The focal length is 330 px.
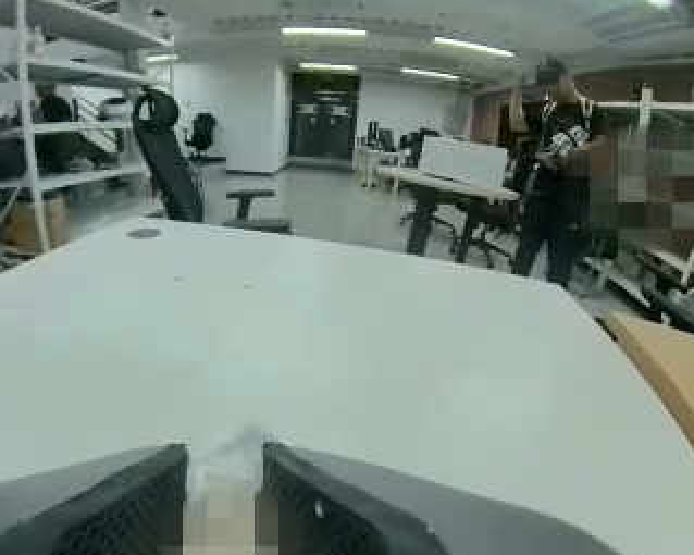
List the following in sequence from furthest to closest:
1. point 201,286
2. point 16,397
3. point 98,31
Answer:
point 98,31, point 201,286, point 16,397

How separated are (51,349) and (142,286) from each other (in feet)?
0.450

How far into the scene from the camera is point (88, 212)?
254.0 centimetres

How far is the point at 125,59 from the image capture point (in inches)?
103.84

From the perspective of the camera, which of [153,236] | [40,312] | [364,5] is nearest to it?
[40,312]

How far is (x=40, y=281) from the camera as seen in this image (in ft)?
0.913

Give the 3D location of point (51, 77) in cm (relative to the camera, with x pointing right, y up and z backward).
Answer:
(-201.1, 157.0, -155.2)

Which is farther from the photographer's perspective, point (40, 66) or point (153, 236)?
point (40, 66)

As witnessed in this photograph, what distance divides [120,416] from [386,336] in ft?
0.792

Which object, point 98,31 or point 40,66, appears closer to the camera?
point 40,66

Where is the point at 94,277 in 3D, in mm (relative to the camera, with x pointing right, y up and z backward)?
(-297, 2, -316)

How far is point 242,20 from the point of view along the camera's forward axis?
15.048 ft

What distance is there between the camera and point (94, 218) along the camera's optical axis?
2.414 m

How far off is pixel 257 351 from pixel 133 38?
3472mm

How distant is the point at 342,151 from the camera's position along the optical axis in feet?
22.782

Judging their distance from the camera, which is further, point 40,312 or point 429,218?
point 429,218

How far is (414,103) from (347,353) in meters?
7.256

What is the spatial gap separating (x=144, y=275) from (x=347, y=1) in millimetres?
5360

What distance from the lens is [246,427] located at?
0.191 meters

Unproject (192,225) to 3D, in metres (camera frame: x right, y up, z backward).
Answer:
(-0.270, 0.098, -0.543)

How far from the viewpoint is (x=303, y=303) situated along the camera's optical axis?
353mm

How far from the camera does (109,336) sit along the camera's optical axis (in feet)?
0.757
